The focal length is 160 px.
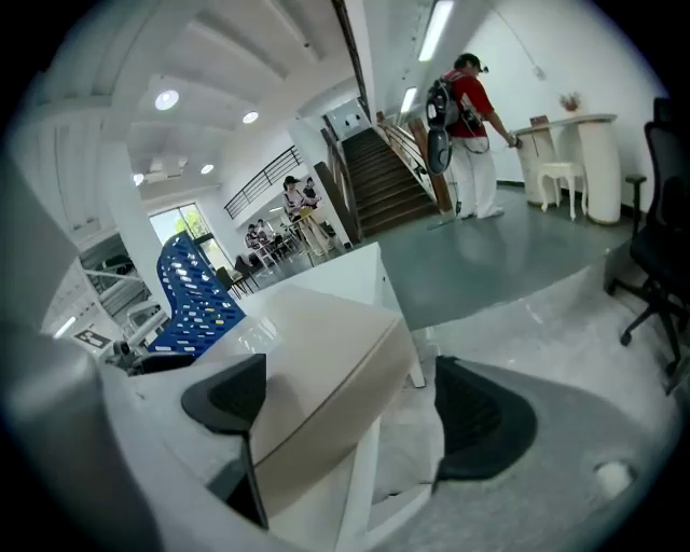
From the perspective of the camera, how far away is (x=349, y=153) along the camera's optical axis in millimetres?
4267

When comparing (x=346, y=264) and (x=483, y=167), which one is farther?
(x=483, y=167)

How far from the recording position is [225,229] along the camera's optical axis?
21.694ft

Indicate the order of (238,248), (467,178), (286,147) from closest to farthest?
(467,178) < (286,147) < (238,248)

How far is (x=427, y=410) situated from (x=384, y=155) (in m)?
4.47

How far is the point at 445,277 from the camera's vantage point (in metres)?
1.09

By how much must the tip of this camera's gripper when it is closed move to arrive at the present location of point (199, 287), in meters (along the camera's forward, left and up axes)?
(0.239, 0.384, 0.028)

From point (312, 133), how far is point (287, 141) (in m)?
3.85

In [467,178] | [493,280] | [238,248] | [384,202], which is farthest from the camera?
[238,248]

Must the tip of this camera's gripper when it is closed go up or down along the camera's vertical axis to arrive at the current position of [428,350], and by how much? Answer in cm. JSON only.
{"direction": "down", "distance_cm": 35.2}

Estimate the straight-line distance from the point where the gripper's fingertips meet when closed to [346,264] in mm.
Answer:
355

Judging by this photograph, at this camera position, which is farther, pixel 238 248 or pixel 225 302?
pixel 238 248

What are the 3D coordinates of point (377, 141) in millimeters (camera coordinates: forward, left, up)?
(3792, -872, 3874)

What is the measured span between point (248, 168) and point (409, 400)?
8.65 meters

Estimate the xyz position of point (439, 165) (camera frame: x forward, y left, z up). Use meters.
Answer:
(1.259, -0.886, 1.083)

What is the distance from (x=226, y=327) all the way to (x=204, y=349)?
88 mm

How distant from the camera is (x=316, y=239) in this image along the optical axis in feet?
8.79

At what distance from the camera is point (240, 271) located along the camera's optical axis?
295.9 cm

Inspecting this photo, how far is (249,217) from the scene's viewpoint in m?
6.74

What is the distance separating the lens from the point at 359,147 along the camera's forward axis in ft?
13.69

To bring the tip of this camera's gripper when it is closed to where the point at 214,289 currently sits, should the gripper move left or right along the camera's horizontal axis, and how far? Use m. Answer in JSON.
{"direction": "left", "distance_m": 0.365}

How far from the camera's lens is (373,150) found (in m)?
3.65

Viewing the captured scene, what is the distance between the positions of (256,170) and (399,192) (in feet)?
21.44

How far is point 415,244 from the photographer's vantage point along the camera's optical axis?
65.08 inches

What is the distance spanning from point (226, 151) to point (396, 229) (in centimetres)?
836.2

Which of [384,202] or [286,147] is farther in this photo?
[286,147]

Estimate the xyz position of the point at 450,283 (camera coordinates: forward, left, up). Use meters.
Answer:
(1.035, -0.724, -0.035)
